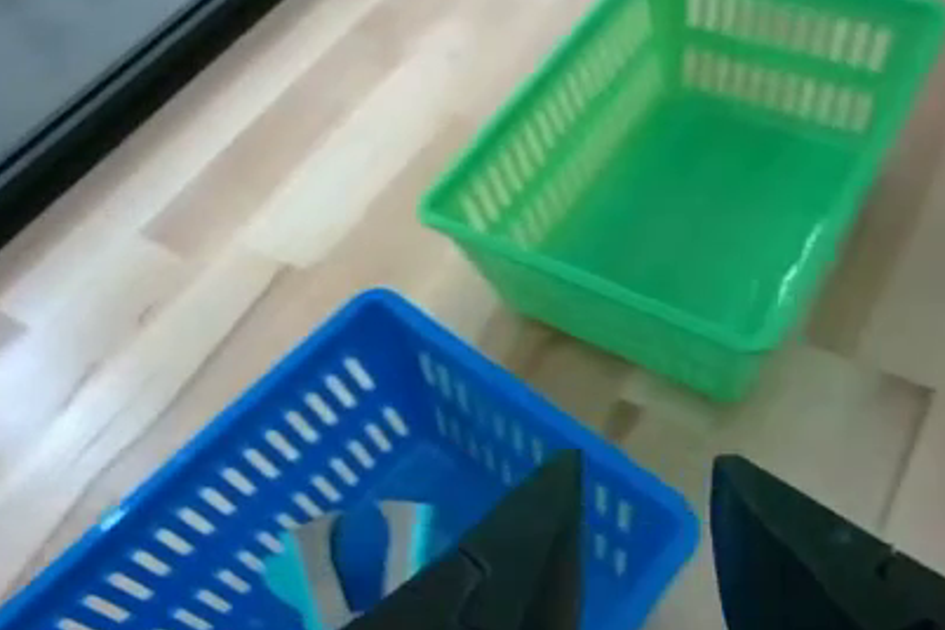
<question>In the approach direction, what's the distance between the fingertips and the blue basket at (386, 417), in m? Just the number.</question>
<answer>0.112</answer>
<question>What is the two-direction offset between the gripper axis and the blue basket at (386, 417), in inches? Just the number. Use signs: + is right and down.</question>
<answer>(-2.7, 1.6)</answer>
